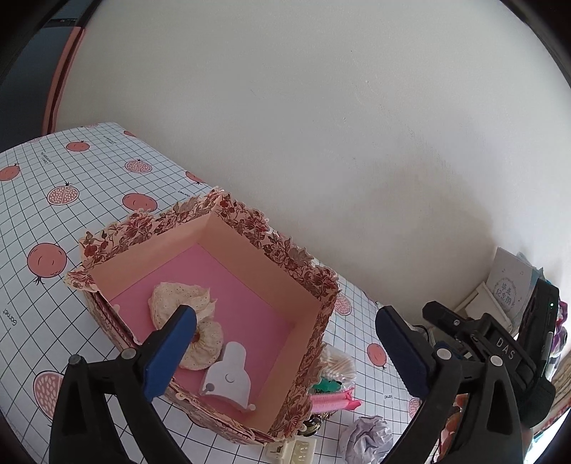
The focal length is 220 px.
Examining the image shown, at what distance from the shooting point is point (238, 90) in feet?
1.527

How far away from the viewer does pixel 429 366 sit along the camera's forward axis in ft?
0.186

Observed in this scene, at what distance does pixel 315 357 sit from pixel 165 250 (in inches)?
9.29

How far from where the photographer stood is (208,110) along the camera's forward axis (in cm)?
50.1

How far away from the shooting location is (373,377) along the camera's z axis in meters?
0.358

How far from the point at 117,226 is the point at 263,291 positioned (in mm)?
248

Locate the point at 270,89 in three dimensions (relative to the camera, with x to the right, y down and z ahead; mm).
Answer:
(-35, -395, 453)

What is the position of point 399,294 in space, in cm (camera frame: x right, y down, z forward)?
(37.8, 16.3, 63.9)

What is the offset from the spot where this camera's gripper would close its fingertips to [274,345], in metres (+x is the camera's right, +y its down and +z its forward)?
(-0.014, 0.115, 0.174)

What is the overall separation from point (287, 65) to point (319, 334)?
1.921 feet

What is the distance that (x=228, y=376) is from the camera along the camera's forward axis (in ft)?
0.696

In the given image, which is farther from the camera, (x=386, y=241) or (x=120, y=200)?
(x=386, y=241)

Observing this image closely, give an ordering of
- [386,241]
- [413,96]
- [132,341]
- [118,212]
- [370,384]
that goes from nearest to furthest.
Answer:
1. [132,341]
2. [118,212]
3. [370,384]
4. [413,96]
5. [386,241]

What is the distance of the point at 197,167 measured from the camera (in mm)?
584

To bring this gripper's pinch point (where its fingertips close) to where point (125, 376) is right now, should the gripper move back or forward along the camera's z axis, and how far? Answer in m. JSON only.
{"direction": "back", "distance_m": 0.081}

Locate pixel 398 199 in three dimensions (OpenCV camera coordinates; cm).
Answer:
(30.0, -12.1, 51.4)

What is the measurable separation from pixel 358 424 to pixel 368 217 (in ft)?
1.588

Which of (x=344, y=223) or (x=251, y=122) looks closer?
(x=251, y=122)

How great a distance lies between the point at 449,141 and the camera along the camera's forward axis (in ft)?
1.331

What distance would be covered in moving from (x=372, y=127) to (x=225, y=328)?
528 millimetres

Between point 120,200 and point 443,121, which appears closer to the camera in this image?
point 120,200

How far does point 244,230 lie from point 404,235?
0.459 meters

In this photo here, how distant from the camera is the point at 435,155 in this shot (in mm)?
435

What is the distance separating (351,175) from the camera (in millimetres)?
516

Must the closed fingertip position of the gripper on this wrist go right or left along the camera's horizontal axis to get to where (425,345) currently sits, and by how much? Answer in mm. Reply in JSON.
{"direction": "right", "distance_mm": 57}

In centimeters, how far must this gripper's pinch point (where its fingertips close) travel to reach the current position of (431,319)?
12.9

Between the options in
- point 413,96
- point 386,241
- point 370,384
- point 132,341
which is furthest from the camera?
point 386,241
